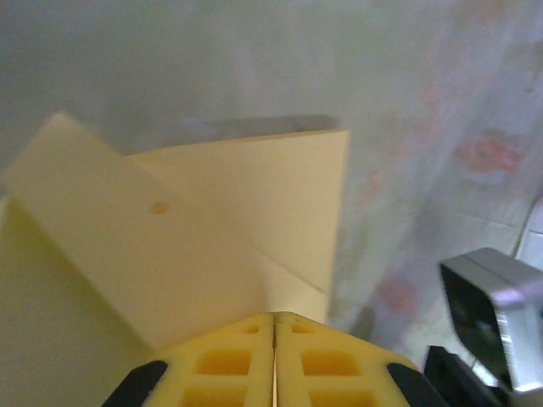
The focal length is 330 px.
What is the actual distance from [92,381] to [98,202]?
40 millimetres

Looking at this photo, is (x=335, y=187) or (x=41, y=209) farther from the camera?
(x=335, y=187)

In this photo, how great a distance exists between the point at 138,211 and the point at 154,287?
0.061ft

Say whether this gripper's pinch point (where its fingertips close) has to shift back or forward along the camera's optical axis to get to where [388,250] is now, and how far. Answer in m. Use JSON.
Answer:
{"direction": "forward", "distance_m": 0.058}

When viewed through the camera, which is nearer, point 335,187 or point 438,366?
point 335,187

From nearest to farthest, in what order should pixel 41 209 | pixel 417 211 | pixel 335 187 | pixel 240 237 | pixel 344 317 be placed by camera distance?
pixel 41 209, pixel 240 237, pixel 335 187, pixel 344 317, pixel 417 211

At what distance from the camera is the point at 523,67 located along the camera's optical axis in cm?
22.0

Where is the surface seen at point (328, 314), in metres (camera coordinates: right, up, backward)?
(0.023, -0.044, -0.131)

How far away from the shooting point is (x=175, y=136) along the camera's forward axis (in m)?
0.07

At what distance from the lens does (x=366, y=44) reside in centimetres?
10.3

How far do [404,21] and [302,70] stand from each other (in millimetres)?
53

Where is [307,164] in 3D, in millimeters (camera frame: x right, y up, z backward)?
(11, 11, -99)

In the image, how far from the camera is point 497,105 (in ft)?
0.67

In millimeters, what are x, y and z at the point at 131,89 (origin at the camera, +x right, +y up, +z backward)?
(-26, 21, -61)

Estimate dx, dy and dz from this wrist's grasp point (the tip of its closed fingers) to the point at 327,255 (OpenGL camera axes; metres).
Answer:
(0.019, 0.011, -0.023)

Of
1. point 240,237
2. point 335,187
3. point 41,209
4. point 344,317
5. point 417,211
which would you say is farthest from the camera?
point 417,211

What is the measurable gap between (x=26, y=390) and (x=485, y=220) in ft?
0.95

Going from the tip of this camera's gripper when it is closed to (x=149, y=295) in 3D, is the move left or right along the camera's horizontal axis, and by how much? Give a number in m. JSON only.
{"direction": "left", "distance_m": 0.028}

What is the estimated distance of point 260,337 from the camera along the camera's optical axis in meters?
0.07

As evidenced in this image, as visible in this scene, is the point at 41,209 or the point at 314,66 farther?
the point at 314,66

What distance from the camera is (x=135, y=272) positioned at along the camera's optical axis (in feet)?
0.23

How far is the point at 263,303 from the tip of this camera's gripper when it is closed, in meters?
0.004

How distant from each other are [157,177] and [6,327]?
0.04 m

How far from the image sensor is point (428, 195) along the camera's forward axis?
6.62 inches

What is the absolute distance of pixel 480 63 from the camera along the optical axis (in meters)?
0.17

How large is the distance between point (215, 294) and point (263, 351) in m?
0.02

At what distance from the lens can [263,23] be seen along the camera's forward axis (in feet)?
0.25
